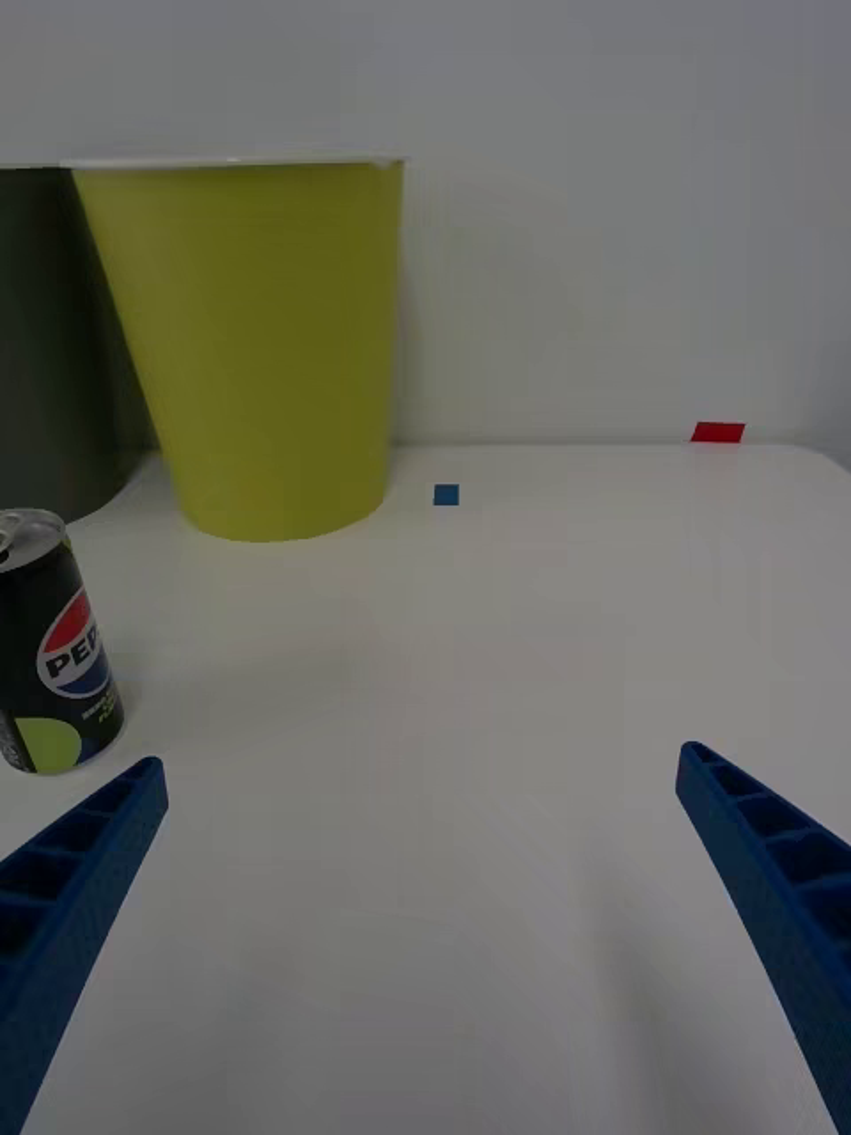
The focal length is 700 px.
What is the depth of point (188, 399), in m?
0.427
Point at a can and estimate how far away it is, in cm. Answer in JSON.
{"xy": [54, 644], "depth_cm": 27.3}
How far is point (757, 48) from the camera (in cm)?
47.6
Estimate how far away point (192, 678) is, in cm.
35.7
